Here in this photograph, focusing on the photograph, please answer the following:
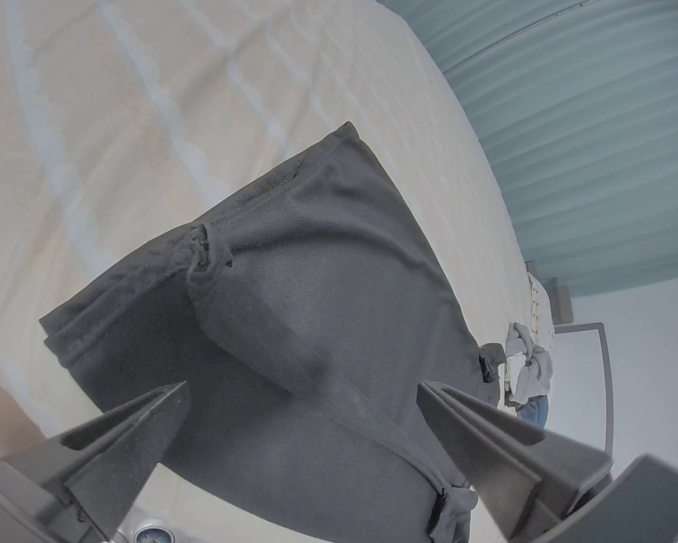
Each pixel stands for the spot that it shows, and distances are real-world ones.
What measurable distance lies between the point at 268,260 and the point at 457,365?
317 mm

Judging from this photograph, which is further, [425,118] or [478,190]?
[478,190]

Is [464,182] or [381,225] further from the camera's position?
[464,182]

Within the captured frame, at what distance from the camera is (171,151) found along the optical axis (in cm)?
11.6

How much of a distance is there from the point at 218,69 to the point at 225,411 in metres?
0.238

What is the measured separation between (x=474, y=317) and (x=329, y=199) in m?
0.371

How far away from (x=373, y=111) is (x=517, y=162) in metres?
1.429

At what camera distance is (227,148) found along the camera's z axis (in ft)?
0.471

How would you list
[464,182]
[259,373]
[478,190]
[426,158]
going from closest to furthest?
[259,373]
[426,158]
[464,182]
[478,190]

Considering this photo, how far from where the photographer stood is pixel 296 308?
0.501ft

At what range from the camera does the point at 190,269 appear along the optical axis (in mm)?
107

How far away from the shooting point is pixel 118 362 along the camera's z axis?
0.078 metres

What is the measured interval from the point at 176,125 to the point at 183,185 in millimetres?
43

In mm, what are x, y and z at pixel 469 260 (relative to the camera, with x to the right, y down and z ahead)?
(246, -19, 446)

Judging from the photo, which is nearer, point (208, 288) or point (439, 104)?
point (208, 288)

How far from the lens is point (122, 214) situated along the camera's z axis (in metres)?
0.094

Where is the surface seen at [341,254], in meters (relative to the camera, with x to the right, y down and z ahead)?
(0.002, -0.013, 0.191)

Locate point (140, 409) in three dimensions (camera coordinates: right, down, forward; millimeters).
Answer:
(-61, 45, 56)

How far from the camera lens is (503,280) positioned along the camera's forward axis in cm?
68.4

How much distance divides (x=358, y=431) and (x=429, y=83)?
2.743 ft

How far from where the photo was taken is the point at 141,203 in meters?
0.102

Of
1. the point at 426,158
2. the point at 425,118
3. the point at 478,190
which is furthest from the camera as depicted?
the point at 478,190

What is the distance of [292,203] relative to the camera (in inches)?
6.42
